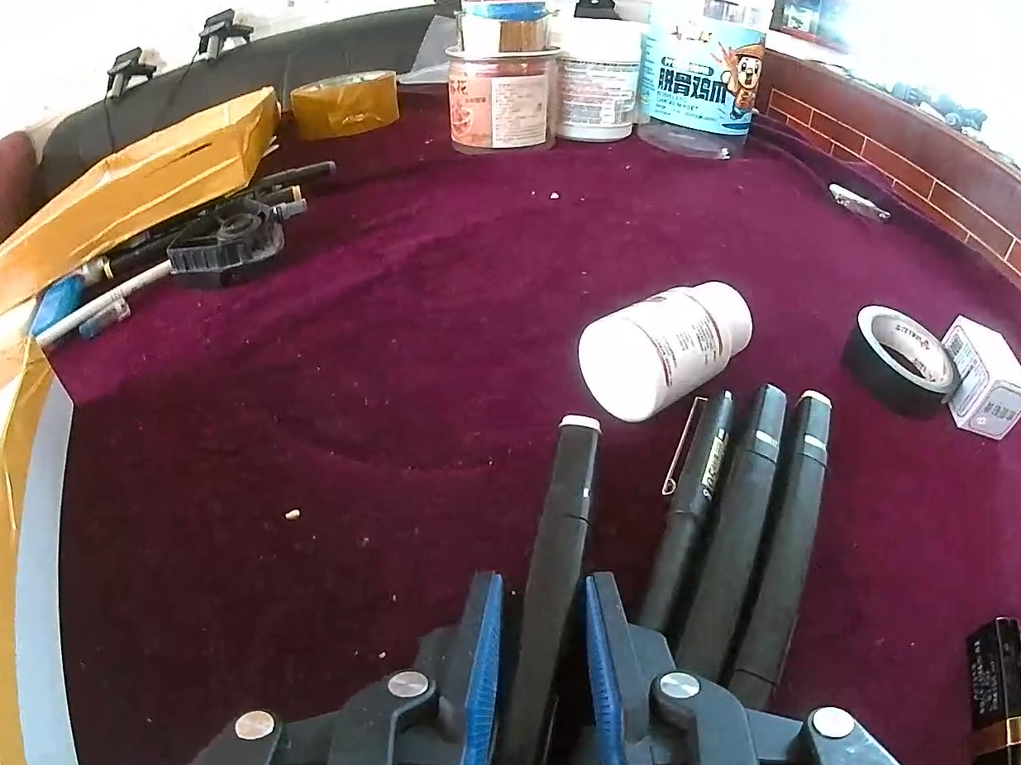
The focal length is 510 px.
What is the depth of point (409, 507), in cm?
14.3
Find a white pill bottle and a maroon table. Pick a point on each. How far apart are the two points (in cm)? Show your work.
White pill bottle: at (666, 361), depth ≈ 14.6 cm
Maroon table: at (402, 344), depth ≈ 18.6 cm
Offset across the image ≈ 9.1 cm
Depth offset = 18.6 - 14.6 = 4.0 cm
Straight-line distance = sqrt(offset across the image^2 + depth offset^2) = sqrt(9.1^2 + 4.0^2) = 9.9 cm
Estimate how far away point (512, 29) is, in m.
0.25
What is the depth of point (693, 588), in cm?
12.1
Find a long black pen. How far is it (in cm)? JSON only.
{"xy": [546, 617], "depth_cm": 10.8}
